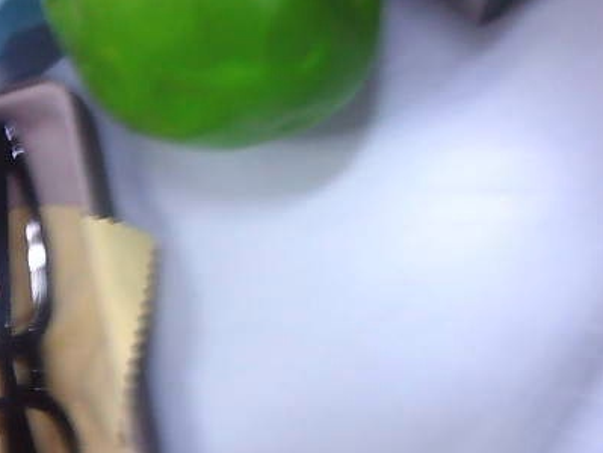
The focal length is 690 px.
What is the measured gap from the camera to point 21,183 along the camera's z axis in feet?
0.643

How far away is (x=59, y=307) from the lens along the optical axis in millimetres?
188

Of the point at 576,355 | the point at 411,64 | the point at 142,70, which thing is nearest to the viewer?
the point at 142,70

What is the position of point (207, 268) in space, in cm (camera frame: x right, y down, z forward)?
(-2.7, 1.2, 19.6)

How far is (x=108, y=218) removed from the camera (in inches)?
7.73

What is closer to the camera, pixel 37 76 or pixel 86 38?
pixel 86 38

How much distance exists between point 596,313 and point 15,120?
0.548 feet

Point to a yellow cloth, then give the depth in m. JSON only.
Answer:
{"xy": [111, 326], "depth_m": 0.185}

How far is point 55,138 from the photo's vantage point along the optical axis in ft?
0.652

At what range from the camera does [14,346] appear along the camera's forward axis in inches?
7.10

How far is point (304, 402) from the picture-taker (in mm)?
184

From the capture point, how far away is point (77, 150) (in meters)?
0.195

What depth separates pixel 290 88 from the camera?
0.478 ft

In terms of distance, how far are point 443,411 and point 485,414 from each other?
0.034 ft

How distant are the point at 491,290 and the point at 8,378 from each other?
0.418 feet

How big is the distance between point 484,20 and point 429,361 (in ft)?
0.308

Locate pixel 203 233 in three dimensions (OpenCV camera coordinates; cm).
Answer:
(-2.8, 0.2, 19.8)

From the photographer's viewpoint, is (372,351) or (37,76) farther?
(37,76)

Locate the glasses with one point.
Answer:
(5, 340)
